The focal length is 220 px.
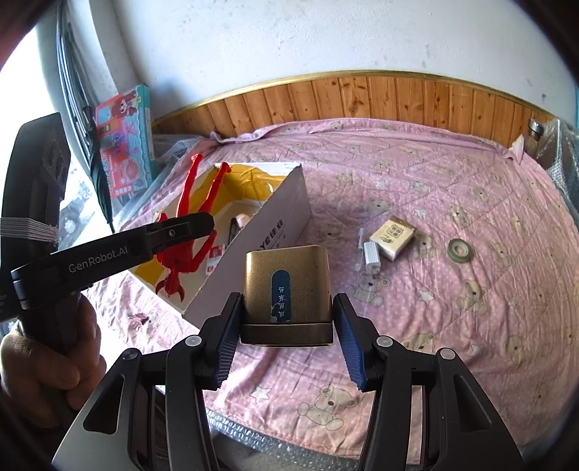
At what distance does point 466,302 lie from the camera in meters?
0.246

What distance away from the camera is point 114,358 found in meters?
0.312

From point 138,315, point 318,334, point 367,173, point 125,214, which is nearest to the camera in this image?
point 318,334

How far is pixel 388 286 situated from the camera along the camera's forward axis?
30.9 cm

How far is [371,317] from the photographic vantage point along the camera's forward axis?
28.4 cm

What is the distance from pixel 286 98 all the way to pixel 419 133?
1.563ft

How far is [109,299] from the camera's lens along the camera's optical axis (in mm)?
423

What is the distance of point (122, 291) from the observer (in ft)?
1.394

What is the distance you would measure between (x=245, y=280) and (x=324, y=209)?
14.47 inches

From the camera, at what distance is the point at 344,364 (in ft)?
0.810

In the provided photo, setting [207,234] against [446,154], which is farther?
[446,154]

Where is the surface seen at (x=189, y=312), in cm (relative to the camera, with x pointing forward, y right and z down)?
(21.8, -10.6, 7.9)

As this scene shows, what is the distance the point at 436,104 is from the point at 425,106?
4.1 cm

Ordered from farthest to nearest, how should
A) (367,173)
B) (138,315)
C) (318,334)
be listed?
(367,173)
(138,315)
(318,334)

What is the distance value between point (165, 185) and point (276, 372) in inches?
30.87

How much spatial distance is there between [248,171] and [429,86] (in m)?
0.622

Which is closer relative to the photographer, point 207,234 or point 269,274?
point 269,274

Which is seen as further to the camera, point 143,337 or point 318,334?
point 143,337

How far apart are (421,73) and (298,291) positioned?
0.752 m

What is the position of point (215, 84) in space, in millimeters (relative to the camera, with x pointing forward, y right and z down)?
(701, -287, -625)

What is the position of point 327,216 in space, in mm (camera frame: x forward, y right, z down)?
(444, 82, -48)

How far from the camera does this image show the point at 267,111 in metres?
0.742

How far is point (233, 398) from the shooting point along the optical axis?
0.780 feet
